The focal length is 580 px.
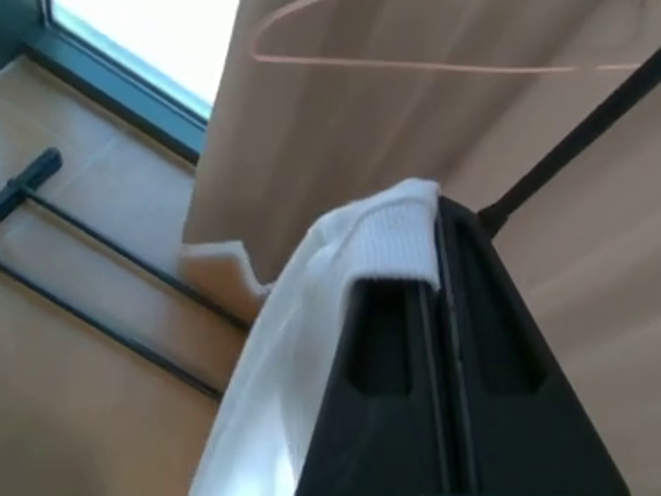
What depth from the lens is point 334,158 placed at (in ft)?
3.104

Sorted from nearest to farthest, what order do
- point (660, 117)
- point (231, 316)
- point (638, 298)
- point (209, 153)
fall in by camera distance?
point (660, 117) → point (638, 298) → point (209, 153) → point (231, 316)

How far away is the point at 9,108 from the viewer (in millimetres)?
1351

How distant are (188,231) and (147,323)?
21.5 cm

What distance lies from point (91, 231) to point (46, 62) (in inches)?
17.27

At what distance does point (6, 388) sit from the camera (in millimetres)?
1124

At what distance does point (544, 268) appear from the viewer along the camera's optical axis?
0.922 meters

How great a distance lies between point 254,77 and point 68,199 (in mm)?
616

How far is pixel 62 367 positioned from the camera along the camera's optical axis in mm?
1170

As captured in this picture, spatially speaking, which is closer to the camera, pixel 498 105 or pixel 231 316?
pixel 498 105

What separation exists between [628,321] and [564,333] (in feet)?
0.412

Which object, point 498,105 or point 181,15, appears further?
point 181,15

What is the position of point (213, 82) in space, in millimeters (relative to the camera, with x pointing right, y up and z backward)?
(-269, 388, -1377)

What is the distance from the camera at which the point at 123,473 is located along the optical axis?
44.50 inches

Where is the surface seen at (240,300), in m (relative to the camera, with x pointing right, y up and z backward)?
(-0.202, -0.120, -1.350)

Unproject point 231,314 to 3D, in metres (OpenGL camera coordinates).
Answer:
(-0.216, -0.149, -1.318)

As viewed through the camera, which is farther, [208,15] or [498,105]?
[208,15]

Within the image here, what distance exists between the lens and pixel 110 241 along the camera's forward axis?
1284mm

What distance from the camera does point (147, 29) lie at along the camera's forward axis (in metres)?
1.350

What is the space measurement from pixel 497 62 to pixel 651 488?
1.107 metres

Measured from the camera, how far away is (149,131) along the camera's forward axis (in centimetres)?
141.7

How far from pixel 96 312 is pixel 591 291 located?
0.958m

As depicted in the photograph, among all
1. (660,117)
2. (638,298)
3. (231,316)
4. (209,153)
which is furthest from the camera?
(231,316)
